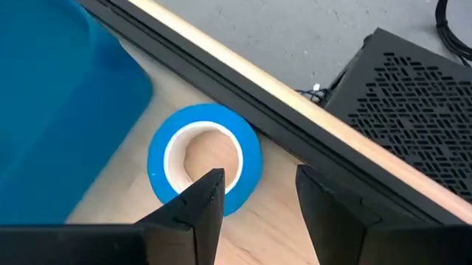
The left/right gap between the gripper fingers and the blue tape roll @ column 200, row 118 measures 1 in left.
The gripper's remaining advance to be level with the blue tape roll @ column 200, row 118 is 1 in.
